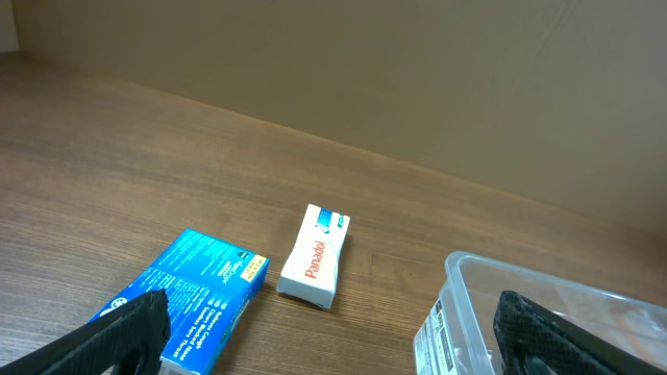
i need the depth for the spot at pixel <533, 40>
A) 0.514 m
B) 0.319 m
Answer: A)
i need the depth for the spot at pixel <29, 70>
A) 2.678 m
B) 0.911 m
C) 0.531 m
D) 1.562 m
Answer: C)
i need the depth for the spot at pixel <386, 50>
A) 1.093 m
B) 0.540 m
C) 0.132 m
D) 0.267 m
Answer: B)
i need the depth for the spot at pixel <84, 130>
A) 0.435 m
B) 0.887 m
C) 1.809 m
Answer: A)
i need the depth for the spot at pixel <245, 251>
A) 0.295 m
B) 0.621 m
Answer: A)
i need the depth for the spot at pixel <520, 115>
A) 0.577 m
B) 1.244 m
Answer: A)
